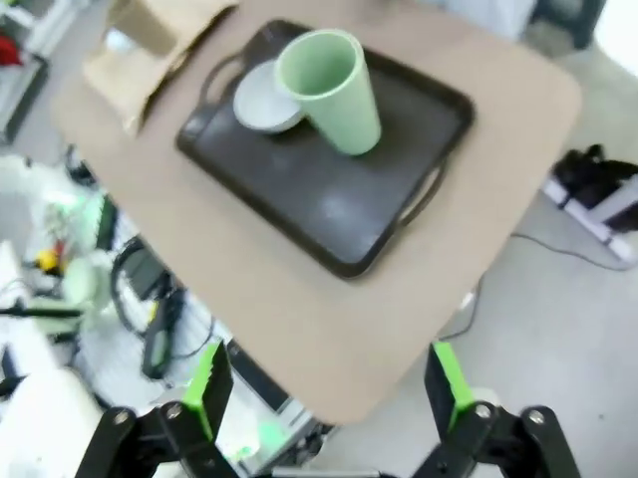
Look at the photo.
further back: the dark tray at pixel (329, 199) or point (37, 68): Point (37, 68)
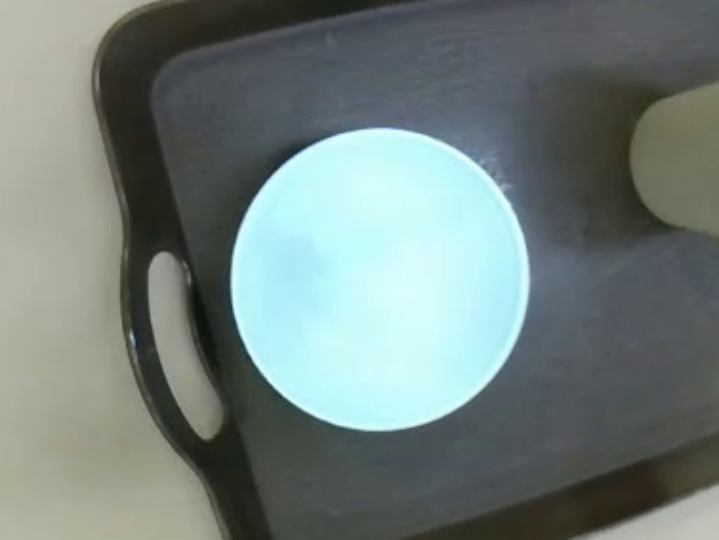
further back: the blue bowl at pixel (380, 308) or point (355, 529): Point (355, 529)
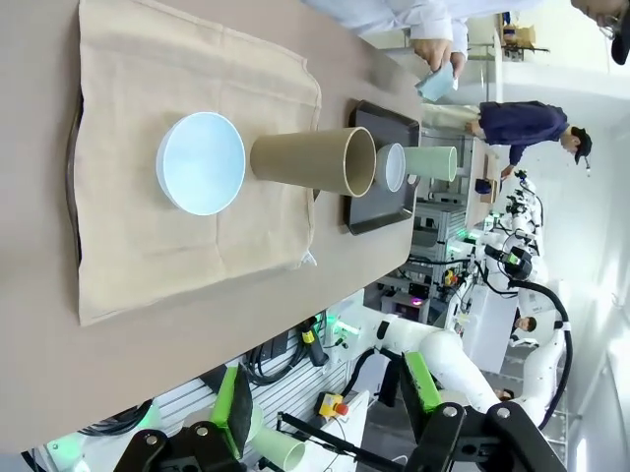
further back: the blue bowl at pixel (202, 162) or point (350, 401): Point (350, 401)
